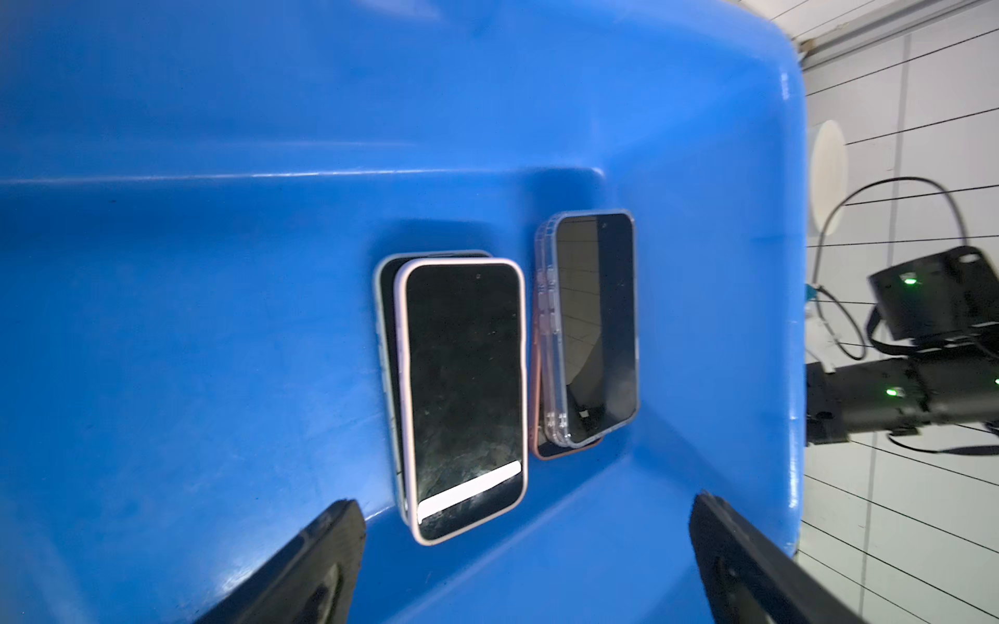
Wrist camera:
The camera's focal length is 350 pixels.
The gripper's remaining advance to be level with the phone at (459, 297) is 4.2 inches.
On the wrist cam picture, the phone at (459, 297) is away from where the fingers aim, vertically, by 0.4 inches up.
